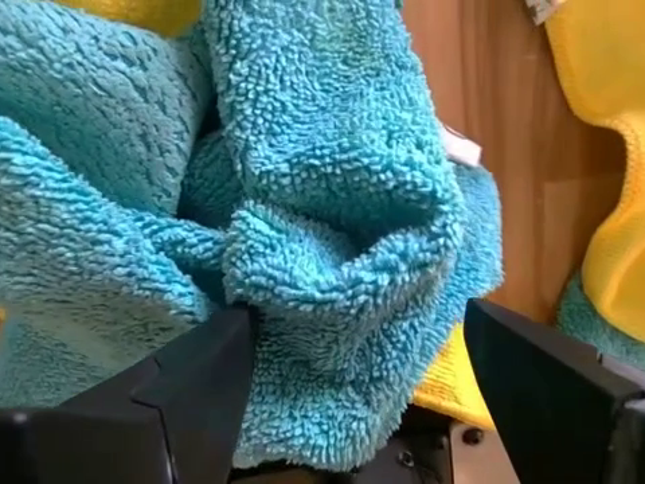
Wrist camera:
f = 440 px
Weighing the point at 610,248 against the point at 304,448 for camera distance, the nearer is the point at 304,448.
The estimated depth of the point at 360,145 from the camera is 0.095 m.
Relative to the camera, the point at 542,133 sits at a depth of 0.166 m.
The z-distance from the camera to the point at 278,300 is 0.091 m.
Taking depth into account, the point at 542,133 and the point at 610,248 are 0.053 m apart.
